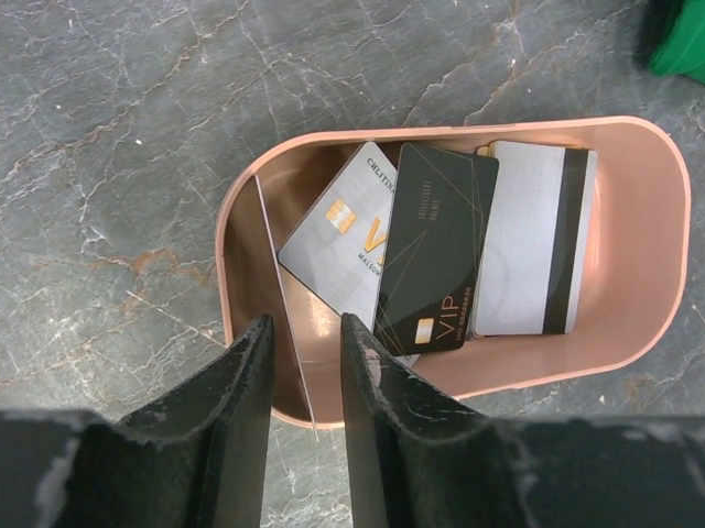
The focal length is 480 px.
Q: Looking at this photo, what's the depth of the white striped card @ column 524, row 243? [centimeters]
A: 21.2 centimeters.
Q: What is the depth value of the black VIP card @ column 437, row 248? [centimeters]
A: 19.3 centimeters.
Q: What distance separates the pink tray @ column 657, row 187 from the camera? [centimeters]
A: 19.8 centimeters.
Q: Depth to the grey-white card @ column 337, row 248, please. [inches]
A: 6.7 inches.
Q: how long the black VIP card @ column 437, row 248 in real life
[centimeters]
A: 8.4 centimeters.
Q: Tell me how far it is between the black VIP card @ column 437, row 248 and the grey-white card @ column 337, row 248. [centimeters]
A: 4.7 centimeters.
